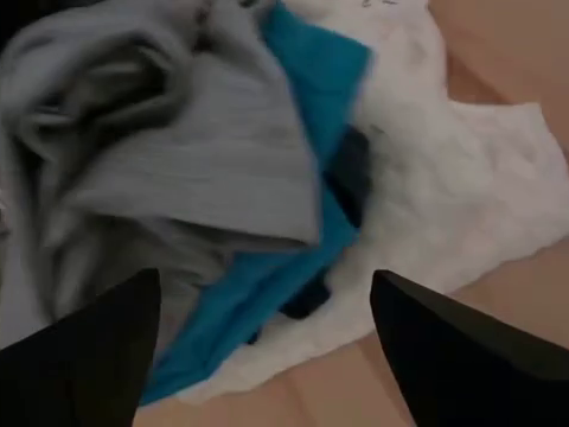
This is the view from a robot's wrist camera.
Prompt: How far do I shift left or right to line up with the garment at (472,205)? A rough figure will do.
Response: Best guess: 11 cm right.

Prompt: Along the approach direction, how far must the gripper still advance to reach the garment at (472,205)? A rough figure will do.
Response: Approx. 8 cm.

